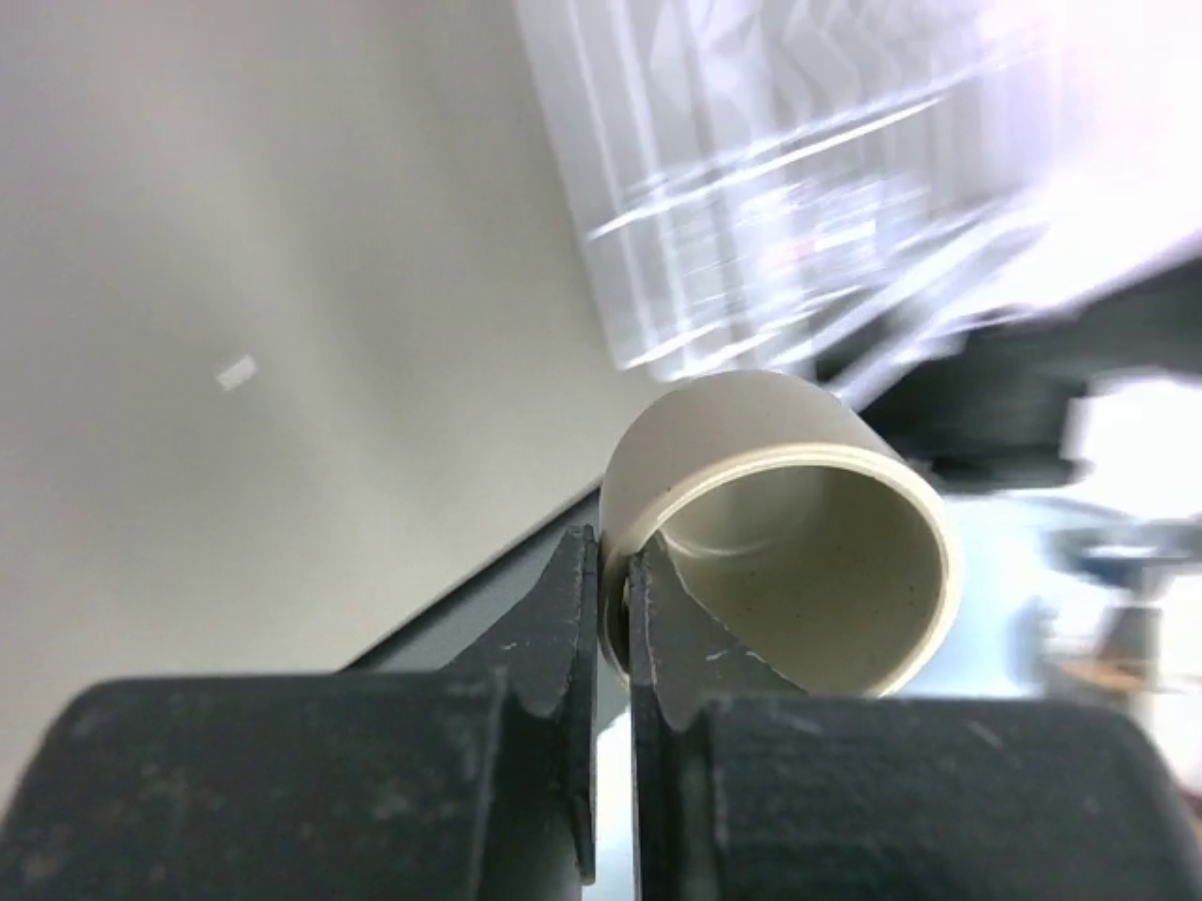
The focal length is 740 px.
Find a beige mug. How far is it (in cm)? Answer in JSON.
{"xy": [799, 530], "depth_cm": 17.8}
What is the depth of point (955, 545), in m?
0.128
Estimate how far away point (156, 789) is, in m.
0.031
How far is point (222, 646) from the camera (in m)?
0.258
